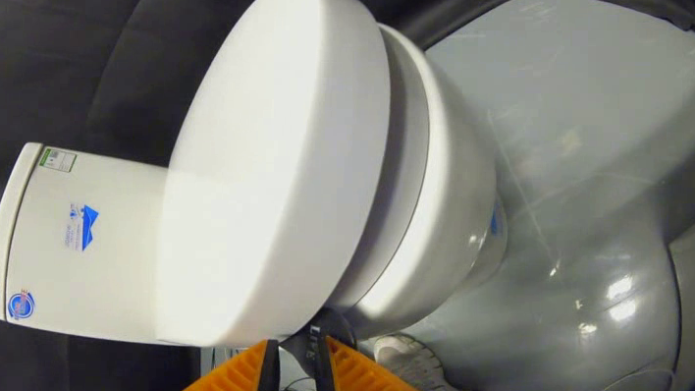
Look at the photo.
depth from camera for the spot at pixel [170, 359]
0.977 m
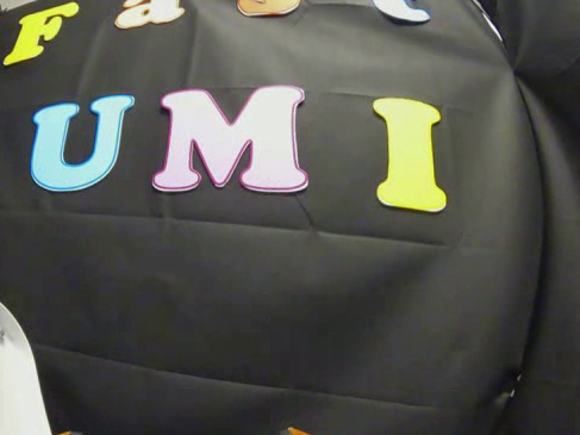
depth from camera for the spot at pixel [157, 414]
0.715 m
